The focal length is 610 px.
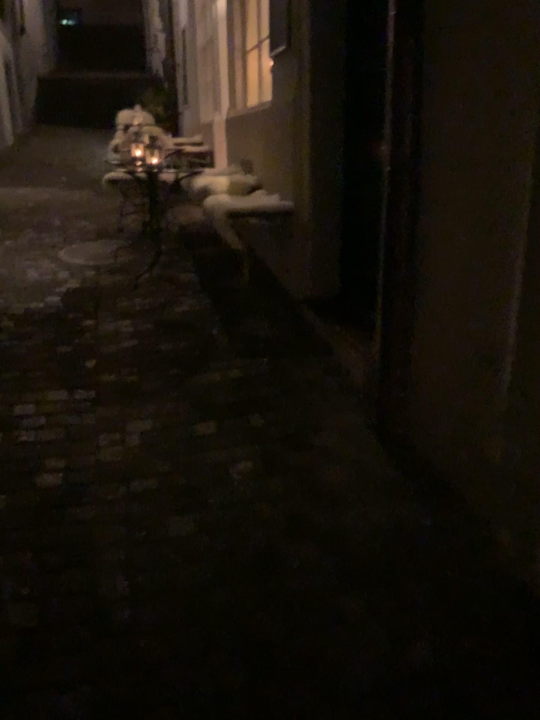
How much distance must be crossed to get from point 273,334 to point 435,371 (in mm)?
1339

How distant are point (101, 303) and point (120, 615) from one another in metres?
2.51

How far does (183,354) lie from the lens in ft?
10.1

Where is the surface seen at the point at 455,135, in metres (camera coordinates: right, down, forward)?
(0.53, -0.62, 1.74)

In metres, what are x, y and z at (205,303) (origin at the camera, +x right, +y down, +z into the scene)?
(-0.39, -0.30, 3.71)

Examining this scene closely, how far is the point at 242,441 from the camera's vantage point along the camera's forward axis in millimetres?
2316

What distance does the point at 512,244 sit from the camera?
1.52 metres

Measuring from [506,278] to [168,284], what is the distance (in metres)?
2.86

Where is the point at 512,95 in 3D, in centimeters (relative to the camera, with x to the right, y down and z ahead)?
(59, -62, 148)

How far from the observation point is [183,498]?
2031 mm

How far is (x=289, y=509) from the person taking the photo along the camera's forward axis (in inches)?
77.3

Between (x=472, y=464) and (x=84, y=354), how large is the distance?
2.03 meters

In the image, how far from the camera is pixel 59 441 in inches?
92.3

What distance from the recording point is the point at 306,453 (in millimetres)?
2236

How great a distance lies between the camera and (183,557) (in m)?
1.78

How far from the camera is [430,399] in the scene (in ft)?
6.77

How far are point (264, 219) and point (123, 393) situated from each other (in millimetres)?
1721
